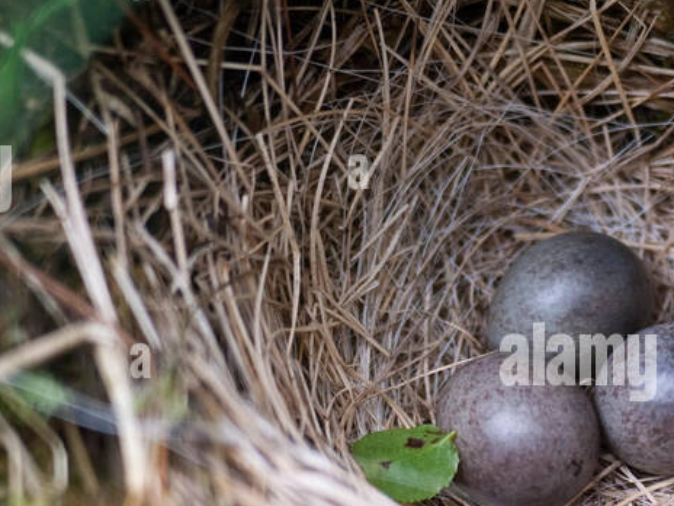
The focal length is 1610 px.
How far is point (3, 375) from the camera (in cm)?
12.0
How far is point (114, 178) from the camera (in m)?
0.134
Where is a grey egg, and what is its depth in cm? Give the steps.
Location: (571, 288)
Opposite edges: (488, 310), (648, 275)
Size in the image = √((648 − 488)² + (310 − 275)²) = 164 px
True size ≈ 1.8 cm
Depth = focal length × true size ÷ size in the image = 1610 × 1.8 ÷ 164 = 17.7 cm
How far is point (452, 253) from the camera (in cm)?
18.4
